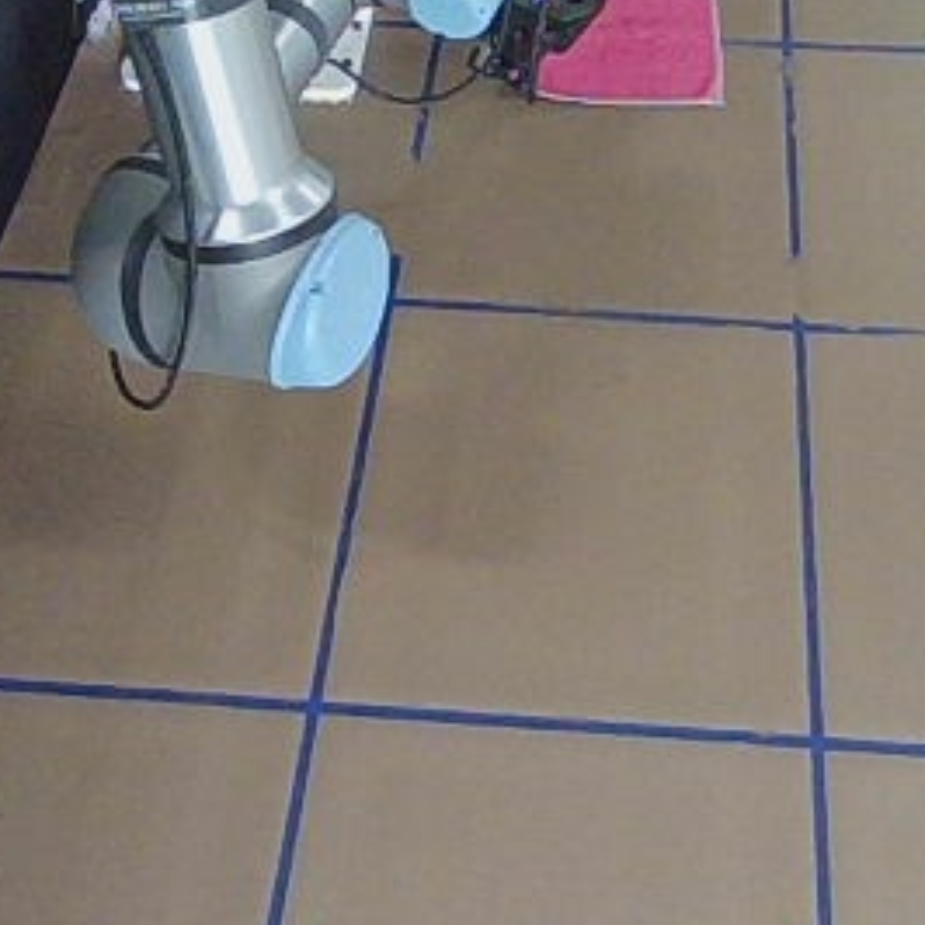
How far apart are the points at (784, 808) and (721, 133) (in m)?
0.716
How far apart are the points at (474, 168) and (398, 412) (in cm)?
30.6
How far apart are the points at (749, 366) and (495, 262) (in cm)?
27.2
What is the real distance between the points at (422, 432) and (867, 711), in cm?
45.2
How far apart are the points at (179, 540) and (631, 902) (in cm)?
48.1
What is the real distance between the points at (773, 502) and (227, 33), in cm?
63.2
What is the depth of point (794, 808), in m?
0.978
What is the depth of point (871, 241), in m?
1.302
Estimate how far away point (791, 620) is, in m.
1.067
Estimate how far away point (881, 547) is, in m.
1.106
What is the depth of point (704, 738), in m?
1.008
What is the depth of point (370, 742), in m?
1.007
